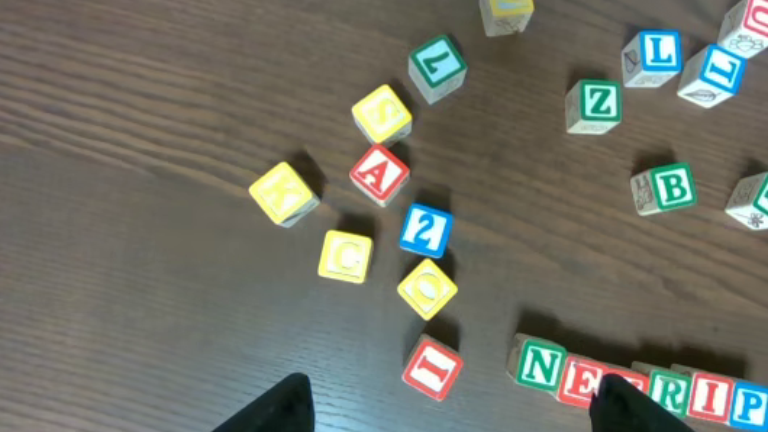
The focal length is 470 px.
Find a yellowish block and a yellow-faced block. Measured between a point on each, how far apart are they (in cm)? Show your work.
Yellowish block: pixel (380, 112), depth ≈ 31.2 cm
Yellow-faced block: pixel (428, 290), depth ≈ 30.7 cm
Gap in the image plane ≈ 12.2 cm
Depth gap = 31.2 - 30.7 = 0.5 cm
Straight-line distance = √(gap in the image plane² + depth gap²) = √(12.2² + 0.5²) = 12.2 cm
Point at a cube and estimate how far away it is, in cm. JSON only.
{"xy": [762, 203], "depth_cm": 33.4}
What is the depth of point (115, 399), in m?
0.312
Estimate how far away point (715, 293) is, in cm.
35.7
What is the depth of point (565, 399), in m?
0.312
